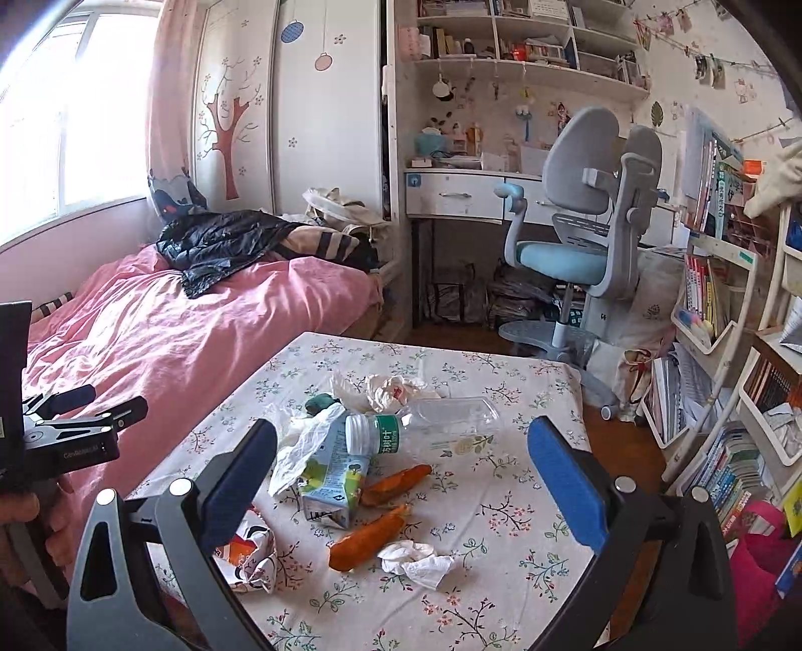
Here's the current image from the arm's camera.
How far back from the lens is the flowery cloth seen at (x=485, y=509), in millimetres? No need to be exact.
=> roughly 261 millimetres
How far back from the lens is the bottle seen at (x=430, y=423), in millimetres? No need to be exact.
=> roughly 295 millimetres
would the bottle seen at (x=430, y=423) be more than 90 millimetres across
Write 1 for yes and 0 for no.
=> 0
